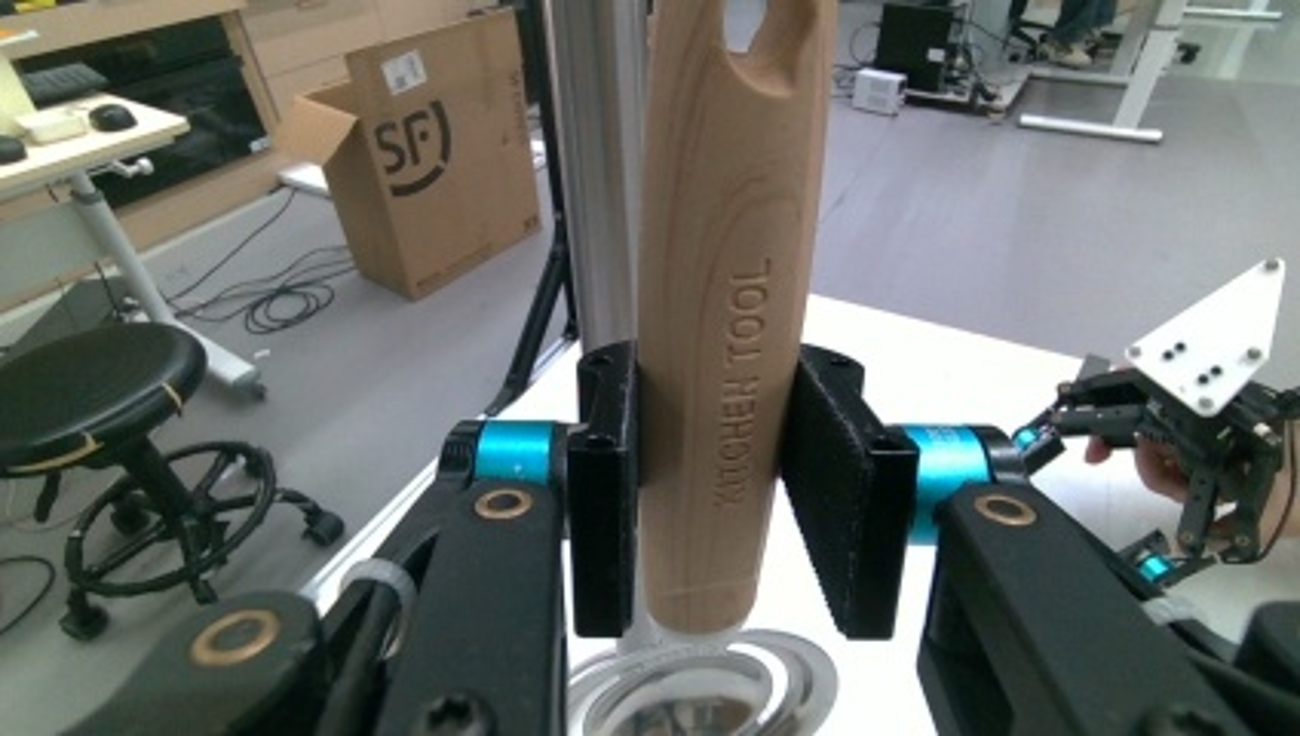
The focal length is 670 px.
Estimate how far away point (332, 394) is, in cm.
155.0
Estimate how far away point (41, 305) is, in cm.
186.7
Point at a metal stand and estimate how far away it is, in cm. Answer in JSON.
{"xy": [596, 170], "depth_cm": 14.6}
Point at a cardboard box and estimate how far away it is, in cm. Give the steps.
Pixel: (436, 145)
Endpoints: (378, 48), (497, 252)
Size in pixels = √((497 − 378)² + (252 − 48)²) = 236 px
True size ≈ 65.4 cm
Depth = focal length × true size ÷ size in pixels = 670 × 65.4 ÷ 236 = 185.7 cm
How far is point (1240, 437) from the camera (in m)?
0.341
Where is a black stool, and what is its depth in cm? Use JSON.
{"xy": [96, 381], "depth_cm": 94.8}
